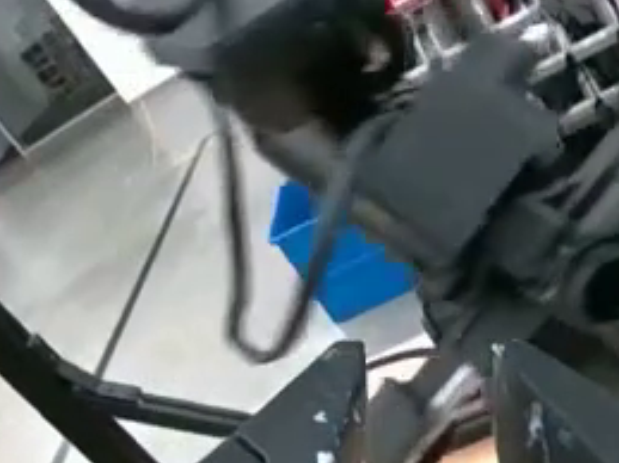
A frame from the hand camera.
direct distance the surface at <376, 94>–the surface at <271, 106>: 4 cm
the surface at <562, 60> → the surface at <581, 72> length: 8 cm
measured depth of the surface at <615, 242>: 22 cm
